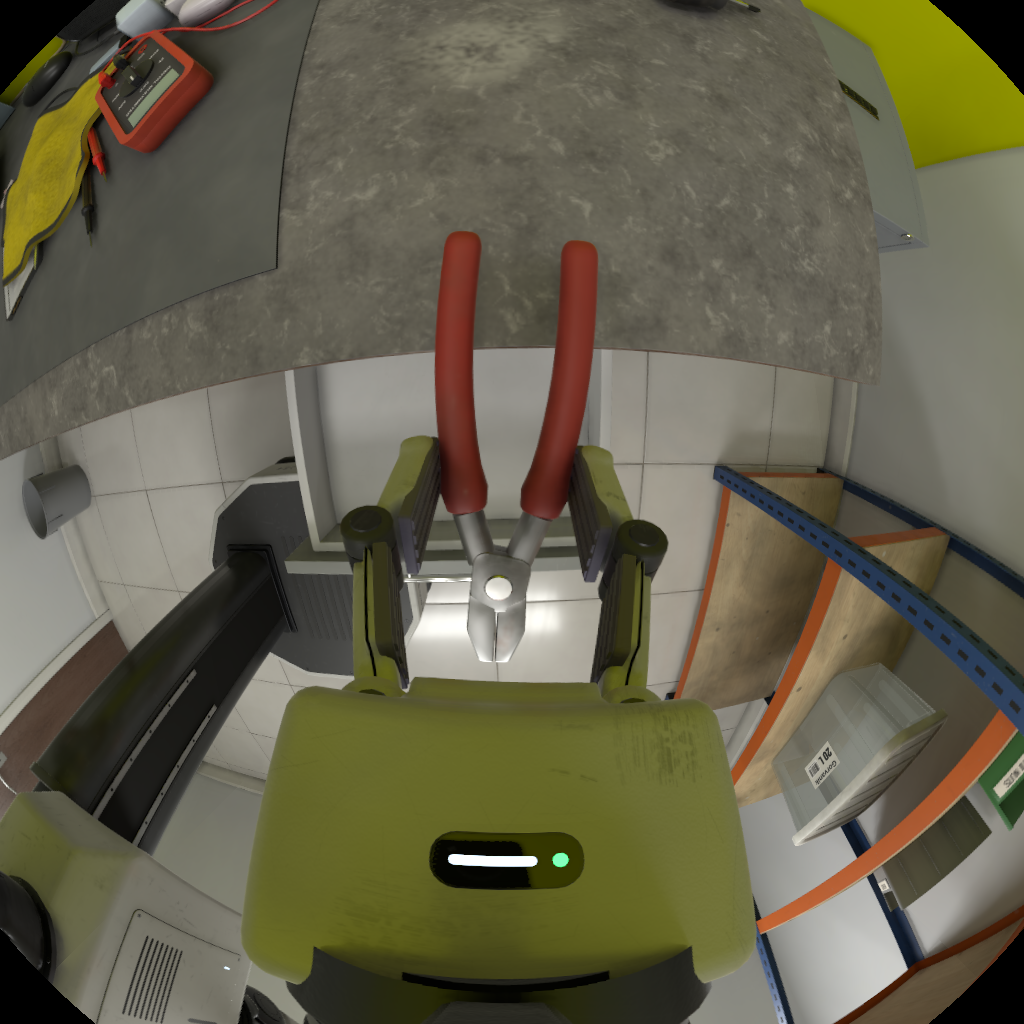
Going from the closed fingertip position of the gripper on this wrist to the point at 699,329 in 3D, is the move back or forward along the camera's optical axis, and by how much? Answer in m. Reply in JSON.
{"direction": "forward", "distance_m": 0.049}

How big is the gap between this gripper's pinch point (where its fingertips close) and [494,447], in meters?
0.341

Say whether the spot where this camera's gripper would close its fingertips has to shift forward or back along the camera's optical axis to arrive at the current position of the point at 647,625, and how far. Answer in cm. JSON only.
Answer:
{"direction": "back", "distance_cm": 4.6}

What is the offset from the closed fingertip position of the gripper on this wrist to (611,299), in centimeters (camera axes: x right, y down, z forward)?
(5.4, -10.2, 4.5)

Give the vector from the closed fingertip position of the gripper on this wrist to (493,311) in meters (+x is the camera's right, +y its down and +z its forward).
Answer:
(-0.007, -0.093, 0.046)

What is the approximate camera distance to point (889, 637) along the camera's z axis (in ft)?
1.966

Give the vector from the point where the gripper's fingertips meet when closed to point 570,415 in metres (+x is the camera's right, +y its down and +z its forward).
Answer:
(0.022, -0.025, -0.004)

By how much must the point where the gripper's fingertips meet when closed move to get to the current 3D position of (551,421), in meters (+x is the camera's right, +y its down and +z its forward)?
(0.016, -0.023, -0.003)

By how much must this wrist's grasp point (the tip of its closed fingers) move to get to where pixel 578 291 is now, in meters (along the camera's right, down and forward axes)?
(0.024, -0.066, -0.019)

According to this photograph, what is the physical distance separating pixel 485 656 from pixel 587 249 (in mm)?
166

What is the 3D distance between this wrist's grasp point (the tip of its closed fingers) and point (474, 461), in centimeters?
1.5

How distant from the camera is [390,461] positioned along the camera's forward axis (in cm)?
47.2

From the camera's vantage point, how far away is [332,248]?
0.165 meters

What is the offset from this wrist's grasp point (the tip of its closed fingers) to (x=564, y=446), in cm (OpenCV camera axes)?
(2.0, -1.5, -0.1)

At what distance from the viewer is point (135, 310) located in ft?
0.524

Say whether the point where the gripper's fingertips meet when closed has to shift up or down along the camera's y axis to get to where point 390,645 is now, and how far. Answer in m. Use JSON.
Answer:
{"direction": "down", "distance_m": 0.035}

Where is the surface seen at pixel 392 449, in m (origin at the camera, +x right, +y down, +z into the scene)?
(-0.146, -0.076, 0.467)

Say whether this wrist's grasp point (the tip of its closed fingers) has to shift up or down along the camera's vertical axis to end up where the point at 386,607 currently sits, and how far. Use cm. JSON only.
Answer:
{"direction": "down", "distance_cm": 2.8}
